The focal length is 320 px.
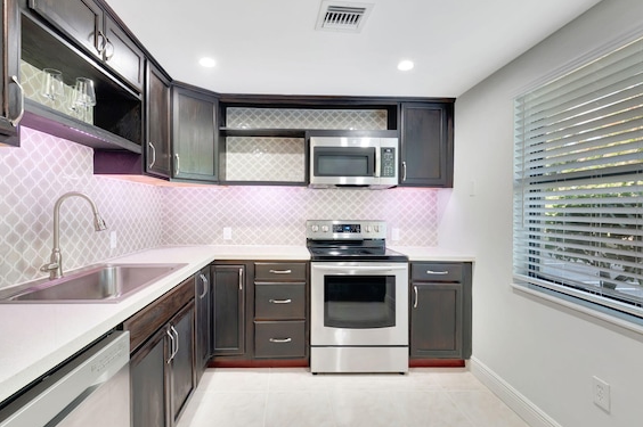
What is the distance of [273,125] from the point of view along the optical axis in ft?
9.85

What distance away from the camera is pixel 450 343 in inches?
103

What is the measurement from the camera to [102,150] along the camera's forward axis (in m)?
1.96

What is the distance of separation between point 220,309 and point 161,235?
102cm

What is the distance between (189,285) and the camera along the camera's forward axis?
1929 millimetres

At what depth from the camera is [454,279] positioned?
103 inches

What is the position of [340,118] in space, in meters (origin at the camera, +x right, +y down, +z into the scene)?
(0.17, -0.91, 3.07)

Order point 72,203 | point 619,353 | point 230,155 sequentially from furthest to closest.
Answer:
point 230,155
point 72,203
point 619,353

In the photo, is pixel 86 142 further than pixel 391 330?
No

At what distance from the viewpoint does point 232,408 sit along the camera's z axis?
79.0 inches

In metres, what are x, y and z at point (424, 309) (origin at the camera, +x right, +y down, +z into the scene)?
(0.83, 0.78, 2.60)

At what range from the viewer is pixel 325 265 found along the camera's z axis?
2.49 m

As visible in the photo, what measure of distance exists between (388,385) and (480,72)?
238 centimetres

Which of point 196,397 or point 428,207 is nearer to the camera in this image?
point 196,397

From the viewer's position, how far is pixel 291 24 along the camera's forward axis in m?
1.72

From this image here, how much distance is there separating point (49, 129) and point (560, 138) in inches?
103

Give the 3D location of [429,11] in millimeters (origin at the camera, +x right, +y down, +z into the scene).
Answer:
(539, -1019, 1642)

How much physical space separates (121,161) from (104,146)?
5.8 inches

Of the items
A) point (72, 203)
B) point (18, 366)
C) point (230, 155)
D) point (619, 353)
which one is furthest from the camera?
point (230, 155)

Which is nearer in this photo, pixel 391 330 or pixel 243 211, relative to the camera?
pixel 391 330

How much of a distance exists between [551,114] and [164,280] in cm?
230

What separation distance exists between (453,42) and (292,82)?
3.81 ft

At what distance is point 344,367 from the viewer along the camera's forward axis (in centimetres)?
247
